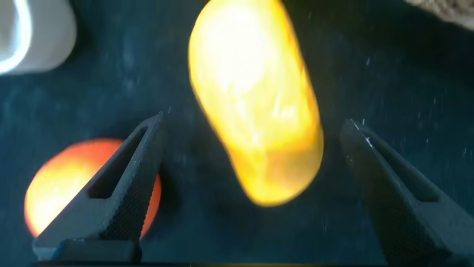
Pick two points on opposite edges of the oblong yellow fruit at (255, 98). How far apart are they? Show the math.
Actual size ≈ 5.4 cm
Endpoints: (206, 114), (310, 82)
Size in the image = √((310 - 206)² + (114 - 82)²) = 109 px
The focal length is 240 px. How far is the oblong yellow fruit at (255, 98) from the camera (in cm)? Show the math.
Distance from the camera = focal length · actual size / size in the image = 240 · 5.4 / 109 = 11.9 cm
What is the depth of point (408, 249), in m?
0.077
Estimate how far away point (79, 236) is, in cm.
6.9
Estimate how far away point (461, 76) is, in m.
0.147
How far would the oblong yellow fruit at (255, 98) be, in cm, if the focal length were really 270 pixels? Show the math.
Distance from the camera = focal length · actual size / size in the image = 270 · 5.4 / 109 = 13.4 cm
